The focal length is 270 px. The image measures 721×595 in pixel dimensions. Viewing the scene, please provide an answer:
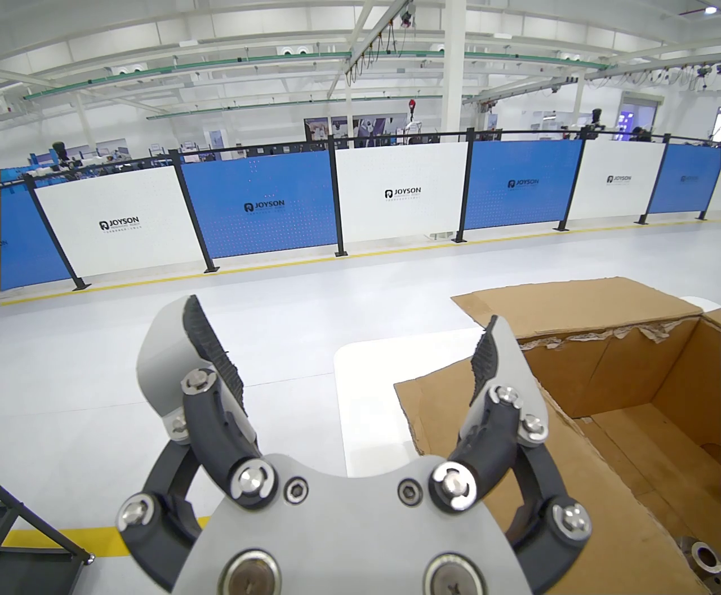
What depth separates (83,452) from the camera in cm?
110.7

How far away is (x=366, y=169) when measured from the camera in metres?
2.62

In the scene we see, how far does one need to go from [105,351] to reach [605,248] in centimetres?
454.6

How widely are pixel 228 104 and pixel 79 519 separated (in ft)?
32.91

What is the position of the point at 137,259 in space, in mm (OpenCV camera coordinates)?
(-2169, -449, 2662)

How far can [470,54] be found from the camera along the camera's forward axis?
679.7cm

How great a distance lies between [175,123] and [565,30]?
38.320 feet

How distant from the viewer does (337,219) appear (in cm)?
278.9

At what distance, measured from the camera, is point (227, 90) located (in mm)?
7622

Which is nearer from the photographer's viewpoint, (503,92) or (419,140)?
(419,140)

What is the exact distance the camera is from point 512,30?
658.6 cm

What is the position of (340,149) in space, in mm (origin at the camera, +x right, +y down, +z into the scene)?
(-96, -1543, 2657)

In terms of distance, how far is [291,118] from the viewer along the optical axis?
26.980 ft

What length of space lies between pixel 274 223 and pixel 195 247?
84.5 centimetres

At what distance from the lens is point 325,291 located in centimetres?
222.8

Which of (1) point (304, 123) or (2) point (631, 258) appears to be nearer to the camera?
(2) point (631, 258)

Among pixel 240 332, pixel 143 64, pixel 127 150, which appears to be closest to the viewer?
pixel 240 332

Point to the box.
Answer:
(619, 360)
